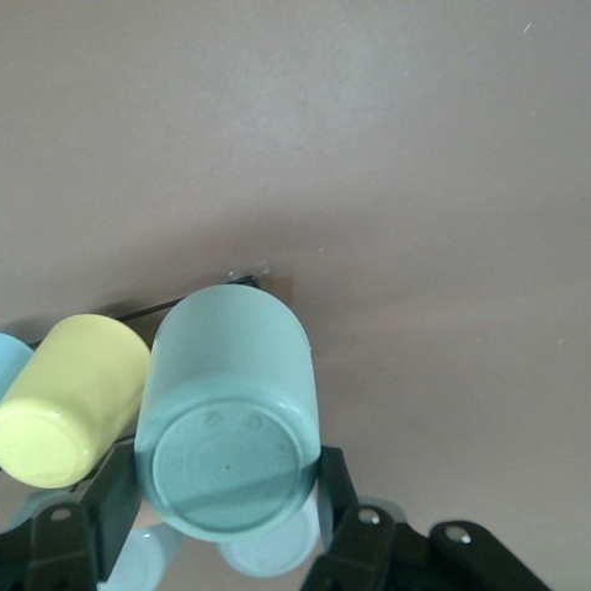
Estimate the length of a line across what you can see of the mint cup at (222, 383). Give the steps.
True size ≈ 9.9 cm
Endpoints: (215, 286), (235, 538)
Size in the image = √((235 - 215)² + (538 - 286)²) = 253 px
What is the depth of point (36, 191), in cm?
35.7
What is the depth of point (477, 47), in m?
0.33
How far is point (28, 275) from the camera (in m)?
0.37
